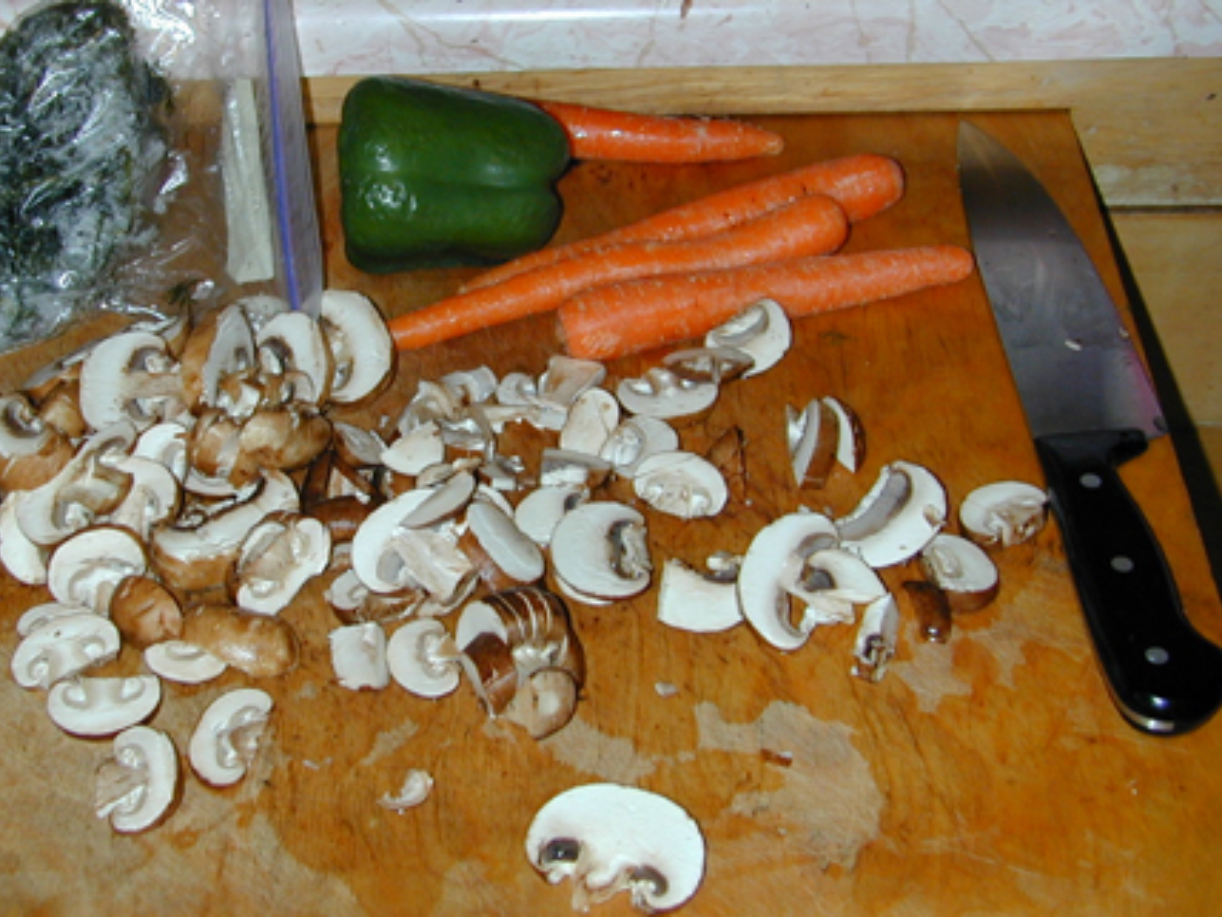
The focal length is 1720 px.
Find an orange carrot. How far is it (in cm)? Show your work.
Position in the image: (630, 263)
Endpoints: (391, 331), (841, 217)
Size in pixels = sqrt((841 - 391)**2 + (331 - 217)**2) = 464 px
Physical size ~ 19.5 cm
Distance from the camera = focal length * physical size / size in pixels = 1720 * 19.5 / 464 = 72.3 cm
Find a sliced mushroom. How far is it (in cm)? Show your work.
Position in the image: (103, 704)
Endpoints: (49, 710), (160, 696)
Size in pixels = sqrt((160 - 49)**2 + (710 - 696)**2) = 112 px
Physical size ~ 3.9 cm
Distance from the camera = focal length * physical size / size in pixels = 1720 * 3.9 / 112 = 59.9 cm
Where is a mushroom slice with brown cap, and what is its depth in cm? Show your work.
Position in the image: (781, 576)
Endpoints: (764, 639), (799, 514)
Size in pixels = sqrt((799 - 764)**2 + (639 - 514)**2) = 130 px
Physical size ~ 4.6 cm
Distance from the camera = focal length * physical size / size in pixels = 1720 * 4.6 / 130 = 60.9 cm
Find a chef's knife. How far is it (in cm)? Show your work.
Position in the image: (1089, 437)
Endpoints: (969, 123), (1180, 727)
Size in pixels = sqrt((1180 - 969)**2 + (727 - 123)**2) = 640 px
Physical size ~ 24.4 cm
Distance from the camera = focal length * physical size / size in pixels = 1720 * 24.4 / 640 = 65.6 cm
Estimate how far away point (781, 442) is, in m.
0.671
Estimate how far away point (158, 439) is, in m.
0.644
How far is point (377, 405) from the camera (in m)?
0.690
